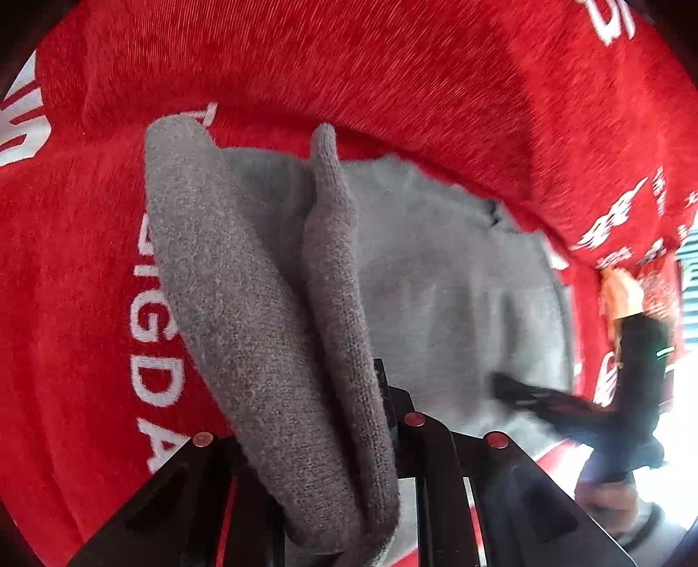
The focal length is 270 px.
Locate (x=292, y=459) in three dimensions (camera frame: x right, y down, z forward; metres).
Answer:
(-0.017, 0.048, 0.067)

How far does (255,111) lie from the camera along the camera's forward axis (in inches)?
6.06

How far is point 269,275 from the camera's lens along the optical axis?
0.296ft

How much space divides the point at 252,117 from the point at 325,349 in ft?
0.588

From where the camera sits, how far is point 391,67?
4.64 inches

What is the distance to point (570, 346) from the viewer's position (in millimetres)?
240

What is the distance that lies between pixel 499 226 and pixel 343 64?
20.6 centimetres

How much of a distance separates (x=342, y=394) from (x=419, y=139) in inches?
7.87

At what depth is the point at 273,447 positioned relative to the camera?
0.068 metres

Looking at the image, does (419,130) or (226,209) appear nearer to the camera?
(226,209)

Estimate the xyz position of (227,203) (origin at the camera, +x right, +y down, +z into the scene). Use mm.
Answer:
(-45, -34, 87)

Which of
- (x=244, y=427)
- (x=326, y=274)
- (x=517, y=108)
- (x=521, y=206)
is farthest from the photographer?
(x=521, y=206)

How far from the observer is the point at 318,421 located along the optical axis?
0.253 feet

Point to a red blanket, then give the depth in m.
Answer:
[392,79], 0.127 m

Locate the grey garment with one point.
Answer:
(436, 271)

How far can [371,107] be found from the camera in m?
0.155

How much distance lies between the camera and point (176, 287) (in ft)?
0.232

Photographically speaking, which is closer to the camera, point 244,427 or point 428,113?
point 244,427

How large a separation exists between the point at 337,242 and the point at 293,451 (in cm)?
7.2
